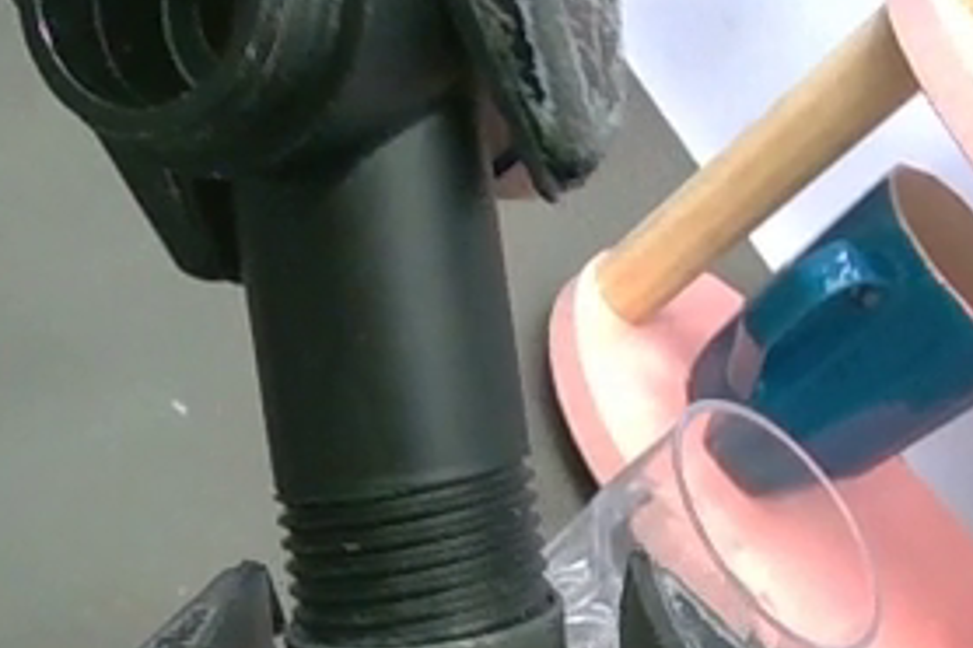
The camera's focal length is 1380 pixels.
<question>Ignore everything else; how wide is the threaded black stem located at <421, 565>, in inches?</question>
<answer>0.4 in</answer>
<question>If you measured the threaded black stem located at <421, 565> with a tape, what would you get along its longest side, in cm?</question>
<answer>1.9 cm</answer>
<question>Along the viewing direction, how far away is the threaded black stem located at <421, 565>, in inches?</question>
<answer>4.0 in</answer>
